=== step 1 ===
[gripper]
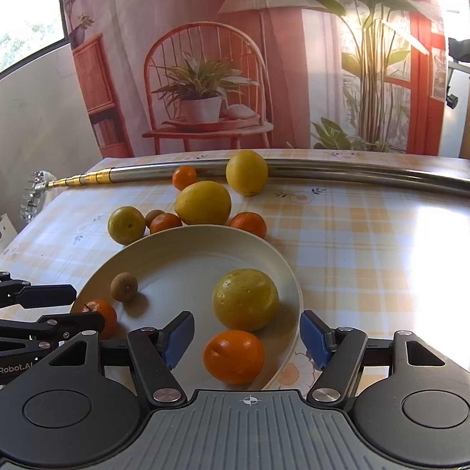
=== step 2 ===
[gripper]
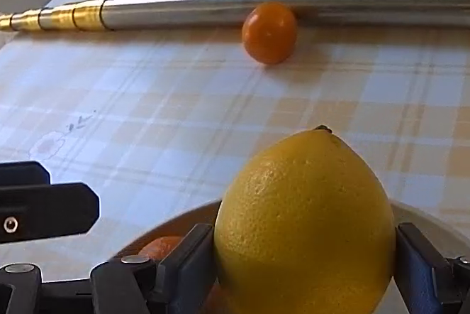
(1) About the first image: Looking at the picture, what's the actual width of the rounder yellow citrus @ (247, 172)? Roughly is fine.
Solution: ~0.06 metres.
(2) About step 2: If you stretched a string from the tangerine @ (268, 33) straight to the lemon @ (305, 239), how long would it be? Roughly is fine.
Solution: ~0.23 metres.
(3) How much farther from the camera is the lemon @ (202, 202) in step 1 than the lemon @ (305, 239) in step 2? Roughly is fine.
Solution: 0.16 metres.
